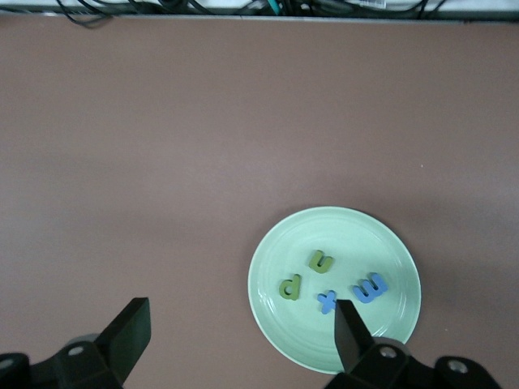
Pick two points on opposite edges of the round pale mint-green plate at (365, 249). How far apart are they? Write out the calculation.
Real size ≈ 19.8 cm
Opposite edges: (256, 320), (408, 251)
Size in pixels = sqrt((408 - 256)^2 + (320 - 251)^2) = 167 px
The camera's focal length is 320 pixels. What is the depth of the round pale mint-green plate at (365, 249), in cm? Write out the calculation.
Depth = focal length * real size / size in pixels = 320 * 19.8 / 167 = 37.9 cm
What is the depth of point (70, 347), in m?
0.104
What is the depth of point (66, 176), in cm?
48.4
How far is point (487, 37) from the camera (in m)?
0.349
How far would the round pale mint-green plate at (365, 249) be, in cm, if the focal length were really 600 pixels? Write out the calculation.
Depth = focal length * real size / size in pixels = 600 * 19.8 / 167 = 71.1 cm
